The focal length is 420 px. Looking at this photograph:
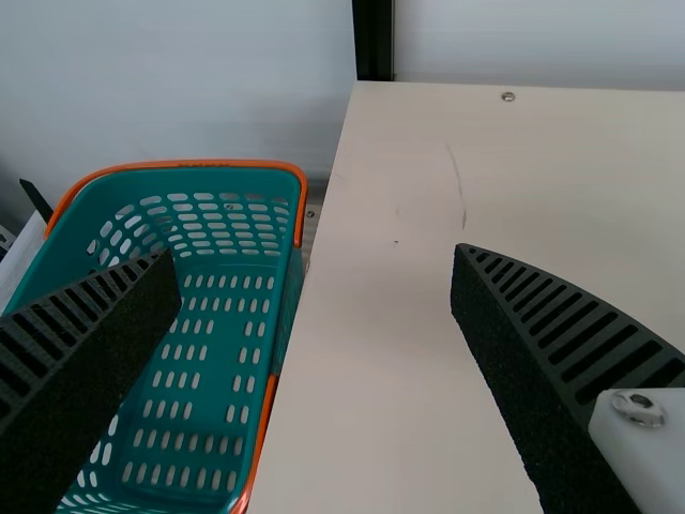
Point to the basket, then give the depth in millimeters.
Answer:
(219,369), 481 millimeters

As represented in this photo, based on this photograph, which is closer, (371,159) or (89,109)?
(371,159)

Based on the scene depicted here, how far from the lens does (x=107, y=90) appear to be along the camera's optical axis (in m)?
0.591

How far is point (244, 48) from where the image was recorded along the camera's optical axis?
0.513m

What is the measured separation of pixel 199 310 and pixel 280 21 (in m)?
0.358

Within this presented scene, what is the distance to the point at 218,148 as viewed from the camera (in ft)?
2.156

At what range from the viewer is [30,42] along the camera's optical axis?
54.3cm

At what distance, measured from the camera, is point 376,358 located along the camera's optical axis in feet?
1.089

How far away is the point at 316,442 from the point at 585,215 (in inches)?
12.19

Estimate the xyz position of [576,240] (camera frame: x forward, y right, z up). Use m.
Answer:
(0.372, 0.210, 0.009)

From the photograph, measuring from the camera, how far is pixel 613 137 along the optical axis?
0.426 meters

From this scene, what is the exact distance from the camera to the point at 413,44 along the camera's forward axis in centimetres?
49.8

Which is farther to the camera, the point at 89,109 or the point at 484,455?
the point at 89,109

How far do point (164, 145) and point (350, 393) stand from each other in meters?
0.533

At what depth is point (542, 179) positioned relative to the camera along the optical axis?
1.339ft

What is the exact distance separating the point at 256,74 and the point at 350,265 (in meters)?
0.315

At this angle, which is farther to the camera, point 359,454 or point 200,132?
point 200,132

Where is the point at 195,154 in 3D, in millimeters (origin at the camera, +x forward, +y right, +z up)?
(673, -238, 155)
